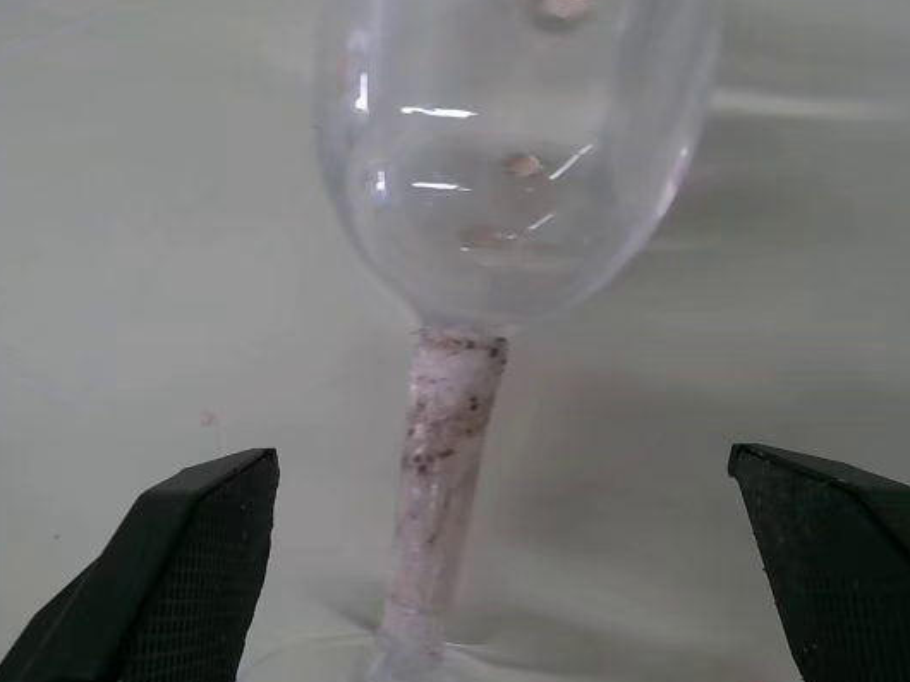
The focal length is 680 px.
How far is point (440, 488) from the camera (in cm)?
12.9
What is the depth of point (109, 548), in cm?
6.8
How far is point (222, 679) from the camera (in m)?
0.08
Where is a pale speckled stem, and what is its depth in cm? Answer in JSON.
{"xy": [459, 363], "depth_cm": 12.1}
